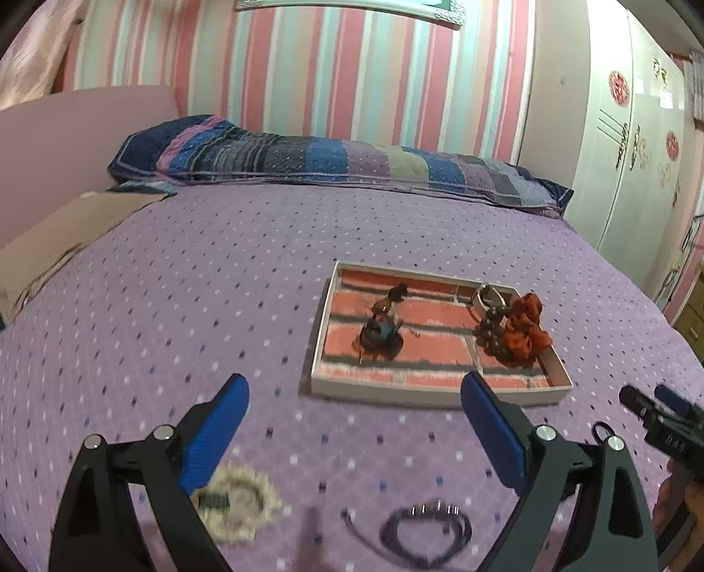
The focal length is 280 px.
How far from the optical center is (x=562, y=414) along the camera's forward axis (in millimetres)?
269

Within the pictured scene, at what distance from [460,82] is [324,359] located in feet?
5.964

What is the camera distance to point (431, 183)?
107.5cm

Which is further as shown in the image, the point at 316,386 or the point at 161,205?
the point at 161,205

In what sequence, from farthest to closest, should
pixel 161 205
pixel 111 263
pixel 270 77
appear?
1. pixel 270 77
2. pixel 161 205
3. pixel 111 263

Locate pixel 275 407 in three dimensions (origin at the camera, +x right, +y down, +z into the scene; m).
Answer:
(-0.079, 0.125, 0.268)

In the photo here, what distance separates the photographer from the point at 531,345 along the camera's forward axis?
13.22 inches

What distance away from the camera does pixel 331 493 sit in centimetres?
19.7

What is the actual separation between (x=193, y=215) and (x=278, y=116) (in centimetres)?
114.0

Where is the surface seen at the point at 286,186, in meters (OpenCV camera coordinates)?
(-0.243, -0.371, 0.997)

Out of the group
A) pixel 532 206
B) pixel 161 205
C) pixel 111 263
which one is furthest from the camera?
pixel 532 206

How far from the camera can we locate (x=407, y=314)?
1.396 ft

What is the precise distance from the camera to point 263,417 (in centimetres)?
25.5

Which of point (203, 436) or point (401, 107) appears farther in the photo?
point (401, 107)

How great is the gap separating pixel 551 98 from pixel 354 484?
1.974 m

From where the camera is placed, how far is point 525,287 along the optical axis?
54.7cm

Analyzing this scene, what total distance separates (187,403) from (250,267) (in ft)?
0.976

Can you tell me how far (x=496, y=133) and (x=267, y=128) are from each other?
4.800ft

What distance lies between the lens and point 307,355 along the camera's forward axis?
33.8cm

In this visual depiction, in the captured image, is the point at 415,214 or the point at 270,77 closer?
the point at 415,214

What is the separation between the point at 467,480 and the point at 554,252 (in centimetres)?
83.7

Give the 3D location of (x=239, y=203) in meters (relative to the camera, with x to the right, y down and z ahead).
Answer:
(-0.346, -0.255, 0.801)

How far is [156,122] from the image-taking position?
1.138 m
